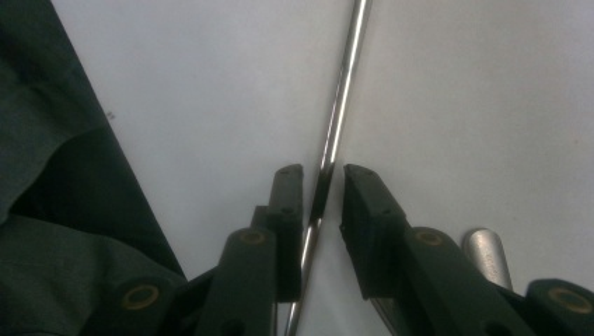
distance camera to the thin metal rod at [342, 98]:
4.4 in.
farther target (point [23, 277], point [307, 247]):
Point [23, 277].
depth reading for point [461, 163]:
4.4 in.
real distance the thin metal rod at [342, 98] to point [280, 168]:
1.4 in.
